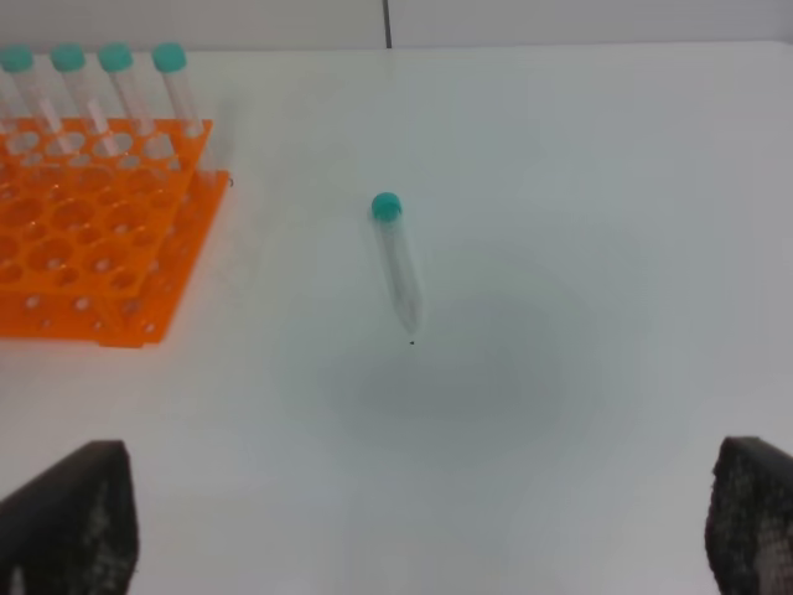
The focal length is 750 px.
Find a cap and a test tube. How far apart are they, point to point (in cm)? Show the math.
Cap: at (169, 56), depth ≈ 41.6 cm
Test tube: at (67, 56), depth ≈ 41.8 cm
Difference across the image ≈ 5.6 cm
Depth difference = 41.8 - 41.6 = 0.2 cm
Distance = √(difference across the image² + depth difference²) = √(5.6² + 0.2²) = 5.6 cm
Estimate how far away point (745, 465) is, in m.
0.107
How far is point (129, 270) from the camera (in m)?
0.375
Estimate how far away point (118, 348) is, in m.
0.390
